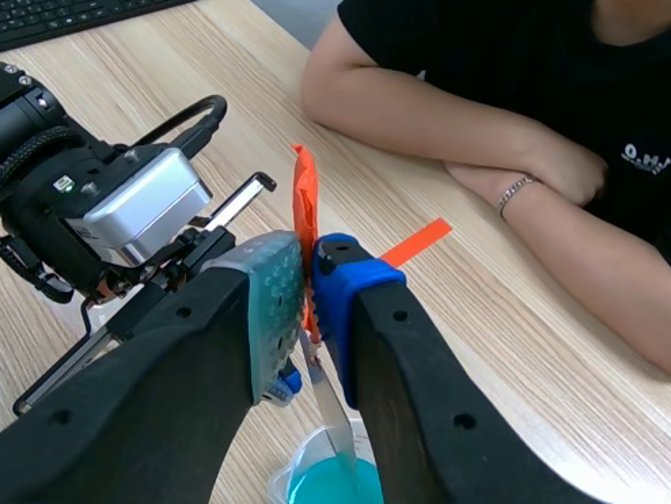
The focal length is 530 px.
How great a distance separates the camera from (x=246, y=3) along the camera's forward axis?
30.11 inches

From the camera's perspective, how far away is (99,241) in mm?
200

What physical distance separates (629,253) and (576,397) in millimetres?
141

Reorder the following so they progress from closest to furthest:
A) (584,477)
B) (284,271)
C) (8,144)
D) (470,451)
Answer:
(470,451), (284,271), (8,144), (584,477)

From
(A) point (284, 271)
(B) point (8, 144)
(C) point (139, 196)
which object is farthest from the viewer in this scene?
(B) point (8, 144)

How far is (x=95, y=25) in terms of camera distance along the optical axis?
0.698 meters

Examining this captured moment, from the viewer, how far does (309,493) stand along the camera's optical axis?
1.235 feet

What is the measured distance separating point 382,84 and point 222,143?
19.1 cm

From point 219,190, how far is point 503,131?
304mm

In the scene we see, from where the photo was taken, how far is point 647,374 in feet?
1.594

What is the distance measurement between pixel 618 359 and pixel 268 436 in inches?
13.08

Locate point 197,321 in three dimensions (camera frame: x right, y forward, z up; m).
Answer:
(-0.022, 0.086, -0.011)

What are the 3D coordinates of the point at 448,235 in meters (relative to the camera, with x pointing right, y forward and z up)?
(0.120, 0.559, 0.017)

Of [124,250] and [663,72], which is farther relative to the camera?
[663,72]

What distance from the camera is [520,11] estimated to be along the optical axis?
0.498m

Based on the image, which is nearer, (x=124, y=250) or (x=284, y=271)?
(x=284, y=271)

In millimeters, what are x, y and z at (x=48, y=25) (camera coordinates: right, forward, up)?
(-363, 675, 287)

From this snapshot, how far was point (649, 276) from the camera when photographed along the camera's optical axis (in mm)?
461

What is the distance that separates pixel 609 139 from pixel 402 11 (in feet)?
0.811

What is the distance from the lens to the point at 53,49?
2.188 feet

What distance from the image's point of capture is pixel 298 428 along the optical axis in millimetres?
432

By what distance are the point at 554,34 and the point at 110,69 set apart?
513 mm

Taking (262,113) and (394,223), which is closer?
(394,223)
